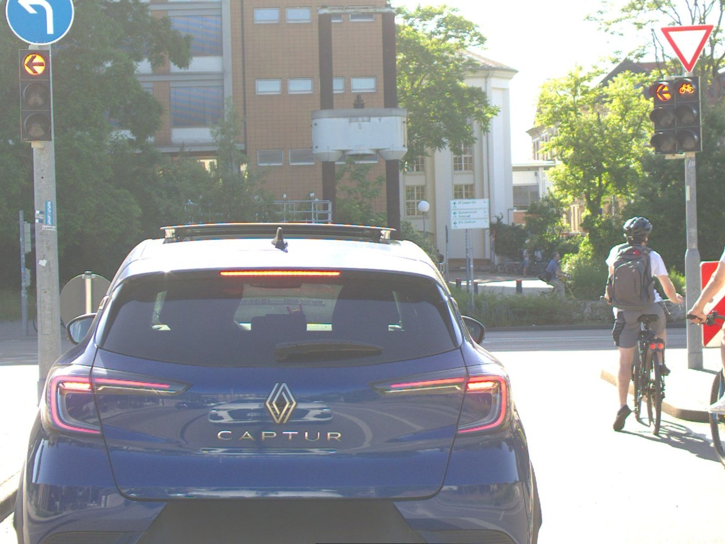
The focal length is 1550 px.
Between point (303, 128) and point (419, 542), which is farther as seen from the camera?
point (303, 128)

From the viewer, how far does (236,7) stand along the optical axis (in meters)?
79.2

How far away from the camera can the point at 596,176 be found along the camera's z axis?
7935 cm

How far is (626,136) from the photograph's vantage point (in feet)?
248

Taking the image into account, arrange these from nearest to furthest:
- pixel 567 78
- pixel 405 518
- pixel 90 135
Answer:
pixel 405 518
pixel 90 135
pixel 567 78

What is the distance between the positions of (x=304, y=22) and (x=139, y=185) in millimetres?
21195

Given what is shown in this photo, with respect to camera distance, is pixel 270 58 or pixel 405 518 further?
pixel 270 58

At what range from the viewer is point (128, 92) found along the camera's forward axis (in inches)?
2147

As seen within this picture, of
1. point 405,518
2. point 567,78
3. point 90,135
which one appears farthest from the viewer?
point 567,78

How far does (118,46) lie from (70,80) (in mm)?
2308

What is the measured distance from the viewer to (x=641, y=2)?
7005 centimetres

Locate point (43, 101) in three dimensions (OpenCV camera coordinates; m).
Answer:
(-13.26, -7.03, 64.30)

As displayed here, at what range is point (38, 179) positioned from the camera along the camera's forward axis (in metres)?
51.1

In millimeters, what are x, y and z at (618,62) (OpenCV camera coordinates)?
(11478, -9330, 69898)

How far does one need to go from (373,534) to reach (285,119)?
75.2 metres

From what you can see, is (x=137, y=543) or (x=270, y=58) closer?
(x=137, y=543)

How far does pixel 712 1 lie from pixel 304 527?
6990 cm

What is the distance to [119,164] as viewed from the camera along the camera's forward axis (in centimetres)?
5291

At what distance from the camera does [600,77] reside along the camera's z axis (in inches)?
2792

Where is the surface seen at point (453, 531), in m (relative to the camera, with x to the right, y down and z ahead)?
(0.28, 0.81, 4.86)

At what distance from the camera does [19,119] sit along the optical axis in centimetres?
5263

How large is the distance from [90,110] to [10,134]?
9.40 feet

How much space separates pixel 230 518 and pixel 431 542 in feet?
2.09
